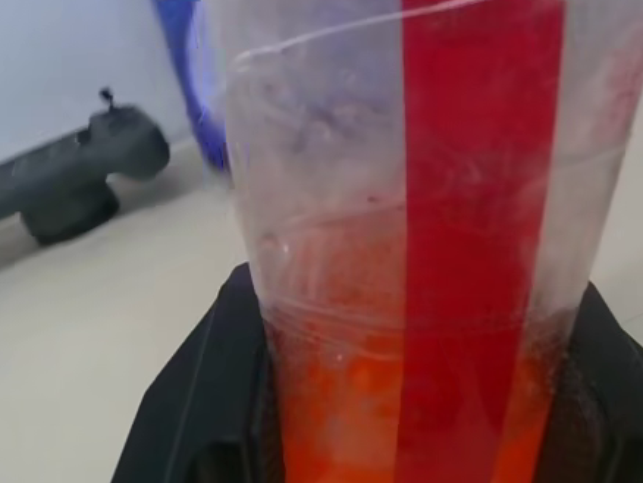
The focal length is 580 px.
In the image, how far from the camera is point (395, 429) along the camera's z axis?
65mm

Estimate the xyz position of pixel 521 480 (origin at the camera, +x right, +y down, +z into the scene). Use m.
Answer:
(0.024, 0.029, 0.070)

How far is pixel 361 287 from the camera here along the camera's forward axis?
6.0cm

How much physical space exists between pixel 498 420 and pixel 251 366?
0.091 ft

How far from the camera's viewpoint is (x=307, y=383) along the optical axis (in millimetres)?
67

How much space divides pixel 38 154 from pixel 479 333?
44.8 cm

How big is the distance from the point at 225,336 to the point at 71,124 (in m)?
0.508

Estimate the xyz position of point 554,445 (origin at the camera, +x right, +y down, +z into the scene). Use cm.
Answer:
(2.6, 2.3, 6.5)

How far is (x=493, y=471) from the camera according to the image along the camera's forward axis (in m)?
0.068

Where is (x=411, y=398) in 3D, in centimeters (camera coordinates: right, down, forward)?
(1.0, 1.7, 6.2)

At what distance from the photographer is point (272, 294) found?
66 mm

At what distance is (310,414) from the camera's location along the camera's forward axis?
6.8 centimetres

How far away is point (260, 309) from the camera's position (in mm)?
69

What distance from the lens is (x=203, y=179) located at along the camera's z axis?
45.7 cm

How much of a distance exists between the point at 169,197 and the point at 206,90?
0.357ft

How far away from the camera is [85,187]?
416 millimetres
